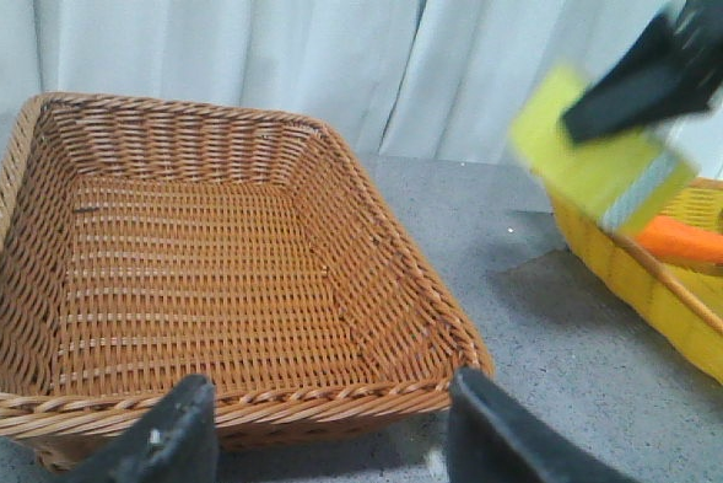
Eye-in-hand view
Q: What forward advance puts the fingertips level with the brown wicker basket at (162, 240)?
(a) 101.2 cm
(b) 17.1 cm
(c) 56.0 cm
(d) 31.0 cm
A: d
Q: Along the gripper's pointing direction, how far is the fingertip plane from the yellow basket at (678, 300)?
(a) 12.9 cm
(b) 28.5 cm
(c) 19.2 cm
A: b
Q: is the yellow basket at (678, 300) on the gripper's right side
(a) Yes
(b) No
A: a
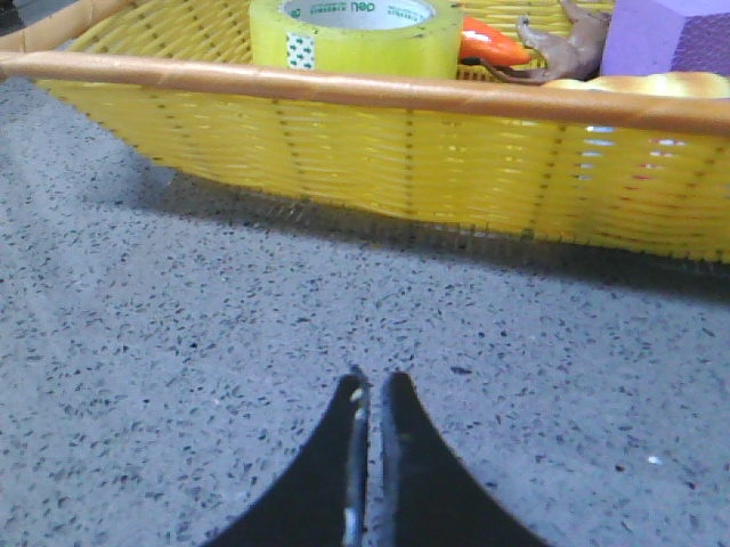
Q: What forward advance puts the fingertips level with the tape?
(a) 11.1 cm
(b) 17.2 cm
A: b
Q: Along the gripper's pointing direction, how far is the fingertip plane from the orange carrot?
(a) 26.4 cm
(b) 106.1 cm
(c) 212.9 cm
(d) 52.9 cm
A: a
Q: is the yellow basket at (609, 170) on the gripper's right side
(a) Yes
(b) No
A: a
